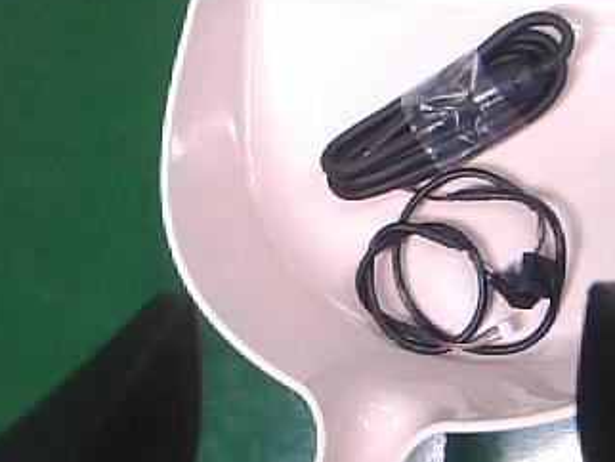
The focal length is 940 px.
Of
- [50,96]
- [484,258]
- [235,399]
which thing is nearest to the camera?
[484,258]

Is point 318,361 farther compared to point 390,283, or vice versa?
point 390,283

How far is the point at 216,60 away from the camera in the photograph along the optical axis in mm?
373

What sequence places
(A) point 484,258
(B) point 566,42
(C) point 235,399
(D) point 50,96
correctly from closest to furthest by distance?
1. (B) point 566,42
2. (A) point 484,258
3. (C) point 235,399
4. (D) point 50,96

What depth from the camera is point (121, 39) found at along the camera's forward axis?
0.421m

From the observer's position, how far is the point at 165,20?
0.411 metres

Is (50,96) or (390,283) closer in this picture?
(390,283)

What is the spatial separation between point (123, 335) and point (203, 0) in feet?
0.922

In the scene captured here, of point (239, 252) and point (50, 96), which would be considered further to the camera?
point (50, 96)

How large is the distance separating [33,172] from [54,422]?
0.369 metres

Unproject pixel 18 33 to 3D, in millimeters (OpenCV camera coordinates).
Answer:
(-135, -93, 448)

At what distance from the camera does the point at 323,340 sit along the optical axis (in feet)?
1.135

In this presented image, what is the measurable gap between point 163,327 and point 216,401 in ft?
0.978

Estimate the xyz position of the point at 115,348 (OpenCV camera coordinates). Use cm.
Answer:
(-2.0, 1.2, 10.4)

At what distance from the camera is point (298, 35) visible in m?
0.379

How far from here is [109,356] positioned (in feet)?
0.337

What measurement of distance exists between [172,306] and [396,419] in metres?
0.203

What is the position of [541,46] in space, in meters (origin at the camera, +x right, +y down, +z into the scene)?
(0.080, -0.063, 0.317)

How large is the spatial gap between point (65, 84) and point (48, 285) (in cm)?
8.9

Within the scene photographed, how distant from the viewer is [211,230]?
358 millimetres

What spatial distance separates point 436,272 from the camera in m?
0.354

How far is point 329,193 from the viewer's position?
0.373m

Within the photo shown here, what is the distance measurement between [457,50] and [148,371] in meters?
0.274
